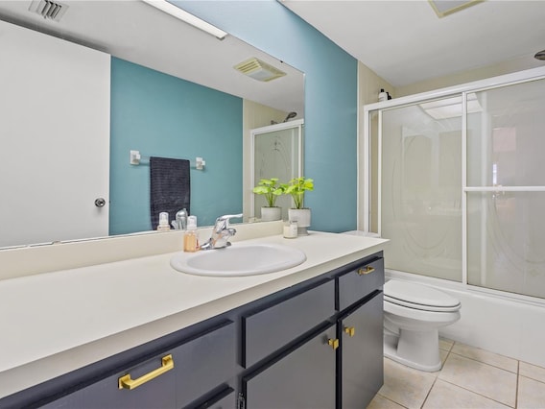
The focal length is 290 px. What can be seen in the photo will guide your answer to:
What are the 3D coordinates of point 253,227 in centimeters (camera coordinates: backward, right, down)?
(-158, -10, 12)

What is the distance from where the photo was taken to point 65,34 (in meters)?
0.97

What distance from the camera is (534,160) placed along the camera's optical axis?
6.23 ft

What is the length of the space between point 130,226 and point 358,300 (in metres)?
1.00

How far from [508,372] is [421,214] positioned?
1.18 meters

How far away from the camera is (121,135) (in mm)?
1078

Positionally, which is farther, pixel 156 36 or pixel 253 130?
pixel 253 130

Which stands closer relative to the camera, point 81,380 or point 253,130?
point 81,380

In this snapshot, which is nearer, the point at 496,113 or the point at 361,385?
the point at 361,385

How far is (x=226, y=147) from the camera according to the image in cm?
145

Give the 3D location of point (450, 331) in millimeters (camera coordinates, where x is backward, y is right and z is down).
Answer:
(-2075, 1322, 943)

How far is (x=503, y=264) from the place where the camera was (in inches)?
79.4

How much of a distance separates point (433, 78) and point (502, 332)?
90.7 inches

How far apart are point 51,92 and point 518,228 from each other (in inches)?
106

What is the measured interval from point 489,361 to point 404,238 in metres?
1.02

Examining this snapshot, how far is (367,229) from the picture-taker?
2.61 m

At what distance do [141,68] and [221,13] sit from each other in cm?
54

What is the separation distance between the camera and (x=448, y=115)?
2.23 meters

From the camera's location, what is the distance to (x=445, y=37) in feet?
6.83

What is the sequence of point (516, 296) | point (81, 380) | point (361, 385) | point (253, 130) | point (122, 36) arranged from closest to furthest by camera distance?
point (81, 380)
point (122, 36)
point (361, 385)
point (253, 130)
point (516, 296)

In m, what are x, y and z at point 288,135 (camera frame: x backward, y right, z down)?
(-1.78, 0.10, -0.43)

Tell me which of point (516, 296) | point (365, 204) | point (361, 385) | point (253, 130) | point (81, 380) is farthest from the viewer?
point (365, 204)

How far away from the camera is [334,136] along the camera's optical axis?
2174mm
